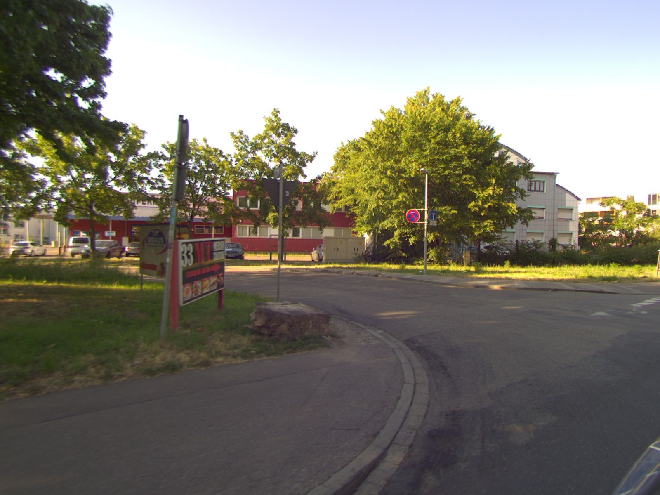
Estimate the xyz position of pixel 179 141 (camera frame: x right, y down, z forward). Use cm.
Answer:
(-195, -133, 532)

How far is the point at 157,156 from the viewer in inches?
1071

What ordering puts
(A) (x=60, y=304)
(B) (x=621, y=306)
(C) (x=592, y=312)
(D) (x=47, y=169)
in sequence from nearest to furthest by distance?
(A) (x=60, y=304) < (C) (x=592, y=312) < (B) (x=621, y=306) < (D) (x=47, y=169)

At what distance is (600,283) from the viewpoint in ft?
48.5

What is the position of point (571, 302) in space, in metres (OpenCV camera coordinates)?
(6.25, 1.37, 10.57)

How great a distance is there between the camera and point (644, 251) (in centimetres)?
3019

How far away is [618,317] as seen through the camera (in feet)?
28.1

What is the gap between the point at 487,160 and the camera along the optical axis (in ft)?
82.6

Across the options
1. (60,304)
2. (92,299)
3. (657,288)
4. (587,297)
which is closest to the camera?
(60,304)

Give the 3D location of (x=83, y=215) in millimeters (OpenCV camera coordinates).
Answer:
(-15632, -1986, 26090)

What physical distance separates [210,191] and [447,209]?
49.9 feet

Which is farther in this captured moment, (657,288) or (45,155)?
(45,155)

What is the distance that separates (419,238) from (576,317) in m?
19.4

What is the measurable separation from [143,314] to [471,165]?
20651mm

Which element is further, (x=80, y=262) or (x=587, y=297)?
(x=80, y=262)

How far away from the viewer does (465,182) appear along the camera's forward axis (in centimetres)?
2570

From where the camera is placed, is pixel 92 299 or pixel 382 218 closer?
pixel 92 299

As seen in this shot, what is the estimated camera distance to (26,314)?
6799 mm

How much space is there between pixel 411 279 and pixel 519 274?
4.59 meters

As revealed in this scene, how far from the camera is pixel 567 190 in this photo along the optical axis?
174ft

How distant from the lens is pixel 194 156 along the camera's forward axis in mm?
28347

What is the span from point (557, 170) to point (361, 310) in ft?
173

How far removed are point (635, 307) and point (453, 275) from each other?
25.3 feet
